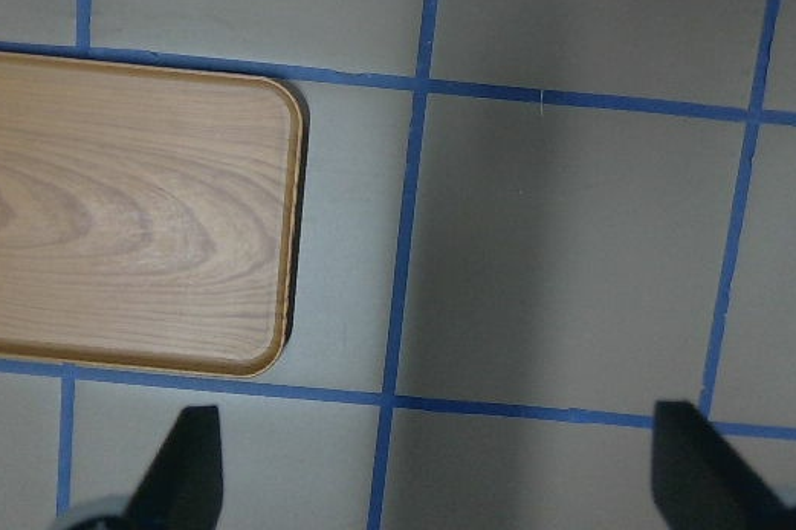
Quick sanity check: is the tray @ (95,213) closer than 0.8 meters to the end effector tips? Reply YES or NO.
YES.
